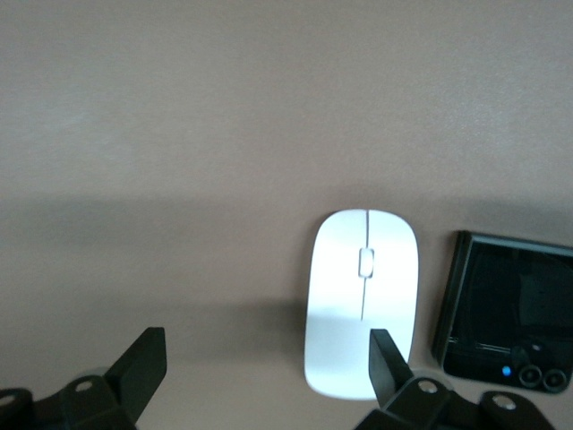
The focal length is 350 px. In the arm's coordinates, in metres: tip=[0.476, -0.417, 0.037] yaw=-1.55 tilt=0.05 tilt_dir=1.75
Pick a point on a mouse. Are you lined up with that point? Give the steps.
Mouse: at (363, 300)
Where the gripper would land: (276, 315)
Error right in the image ≈ 0.047 m
Error up in the image ≈ 0.017 m
Image right, in the arm's axes = (cos(yaw), sin(yaw)) = (cos(-1.55), sin(-1.55)) = (0.021, -1.000)
Image up, in the arm's axes = (-sin(yaw), cos(yaw)) = (1.000, 0.021)
Move = error right · image right + error up · image up = 0.047 · (0.021, -1.000) + 0.017 · (1.000, 0.021) = (0.018, -0.047) m
Goal = tip + move = (0.476, -0.417) + (0.018, -0.047) = (0.494, -0.464) m
Distance to move = √(0.018² + (-0.047)²) = 0.050 m
Lined up (within 0.02 m)? 0.050 ≥ 0.02, so no
